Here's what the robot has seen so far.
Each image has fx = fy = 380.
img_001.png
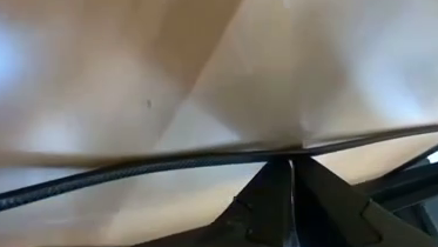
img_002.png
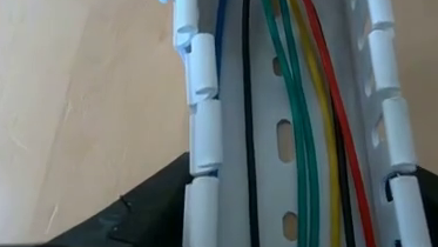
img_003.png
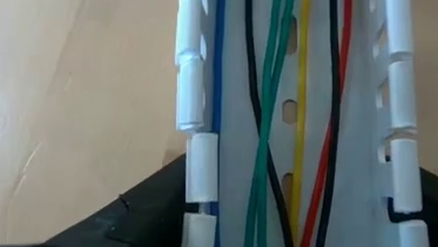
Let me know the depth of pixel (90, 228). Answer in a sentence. That's 2.6 in.
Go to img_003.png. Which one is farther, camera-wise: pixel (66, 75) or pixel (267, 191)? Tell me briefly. Pixel (66, 75).
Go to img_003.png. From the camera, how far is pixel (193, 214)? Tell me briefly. Roughly 3.2 in.
